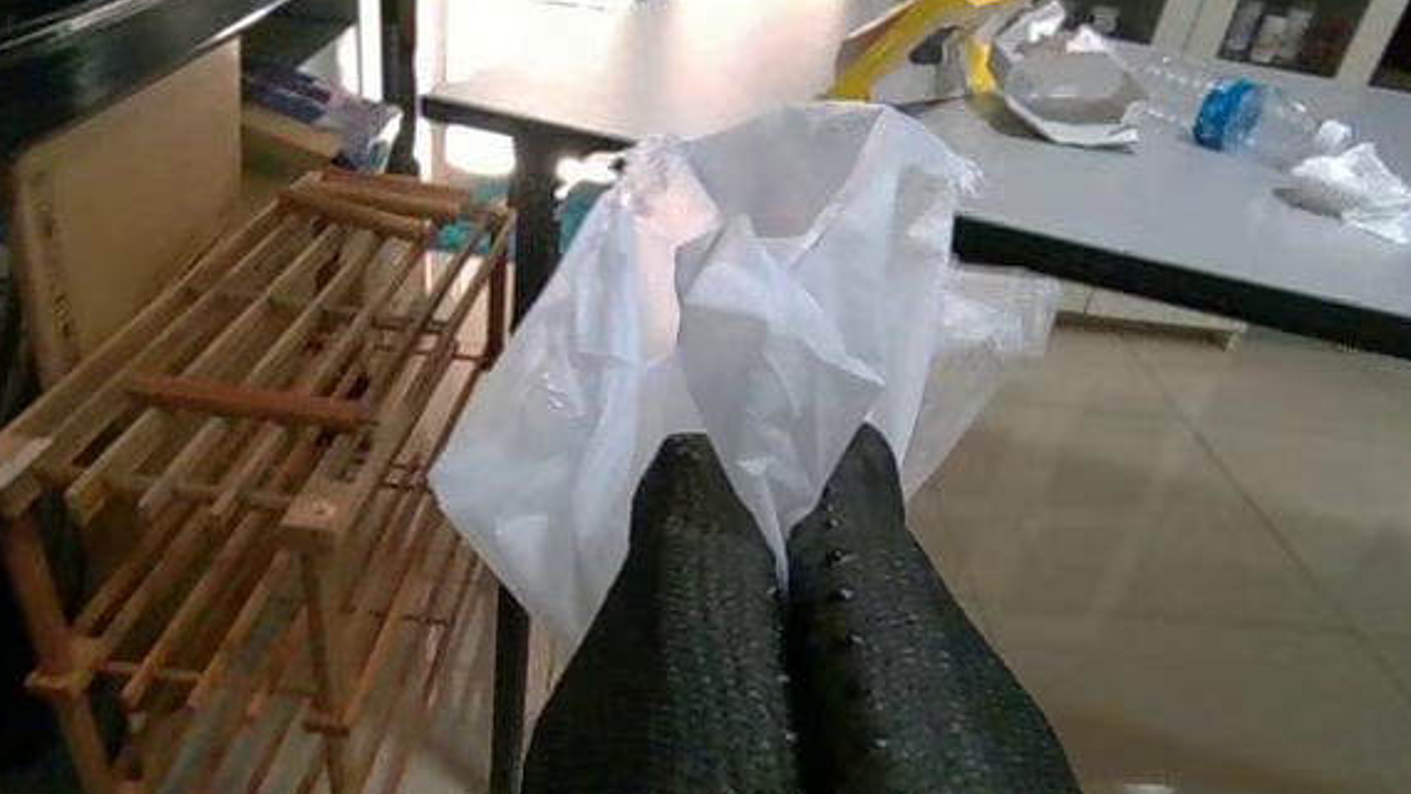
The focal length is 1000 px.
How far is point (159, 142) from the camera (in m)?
0.86
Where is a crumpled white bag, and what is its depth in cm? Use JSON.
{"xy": [727, 326], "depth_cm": 9.0}
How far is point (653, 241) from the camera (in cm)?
13.2
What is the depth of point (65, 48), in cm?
67.5
